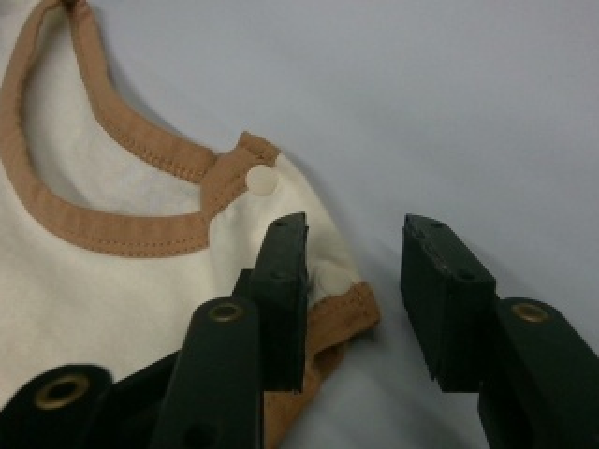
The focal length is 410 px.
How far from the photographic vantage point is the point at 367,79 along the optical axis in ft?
0.437

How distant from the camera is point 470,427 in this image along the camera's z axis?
9.5 centimetres

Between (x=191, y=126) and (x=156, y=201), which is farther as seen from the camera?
(x=191, y=126)

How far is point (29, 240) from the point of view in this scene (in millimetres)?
109

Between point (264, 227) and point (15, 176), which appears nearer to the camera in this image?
point (264, 227)

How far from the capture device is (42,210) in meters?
0.112

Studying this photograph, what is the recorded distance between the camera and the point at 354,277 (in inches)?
3.70

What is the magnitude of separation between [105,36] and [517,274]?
0.545 feet

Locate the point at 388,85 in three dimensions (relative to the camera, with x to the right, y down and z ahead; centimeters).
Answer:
(2.9, -4.6, 13.1)

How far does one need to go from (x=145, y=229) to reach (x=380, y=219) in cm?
6.4

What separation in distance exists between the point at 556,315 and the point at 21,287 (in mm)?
116

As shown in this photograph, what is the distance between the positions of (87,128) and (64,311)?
6.6 cm

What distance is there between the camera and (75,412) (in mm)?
54

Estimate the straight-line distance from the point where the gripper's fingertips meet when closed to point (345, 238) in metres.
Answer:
0.006

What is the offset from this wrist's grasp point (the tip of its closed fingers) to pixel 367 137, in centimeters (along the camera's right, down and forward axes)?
(0.7, -3.6, 1.4)

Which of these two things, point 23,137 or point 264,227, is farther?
point 23,137

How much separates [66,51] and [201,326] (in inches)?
5.44

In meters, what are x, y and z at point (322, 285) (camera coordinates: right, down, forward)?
(0.005, 0.014, 0.091)

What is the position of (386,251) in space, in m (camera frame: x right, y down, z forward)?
(0.025, 0.008, 0.113)

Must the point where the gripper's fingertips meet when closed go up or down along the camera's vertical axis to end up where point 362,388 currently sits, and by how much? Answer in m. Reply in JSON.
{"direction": "down", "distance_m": 0.033}

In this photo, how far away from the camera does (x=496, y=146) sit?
11.8 centimetres

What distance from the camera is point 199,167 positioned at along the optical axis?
109 mm

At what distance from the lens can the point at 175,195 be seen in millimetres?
110

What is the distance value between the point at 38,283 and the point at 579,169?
0.147 m

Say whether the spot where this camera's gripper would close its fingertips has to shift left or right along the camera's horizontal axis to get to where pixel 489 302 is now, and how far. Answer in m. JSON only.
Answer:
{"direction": "right", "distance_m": 0.018}
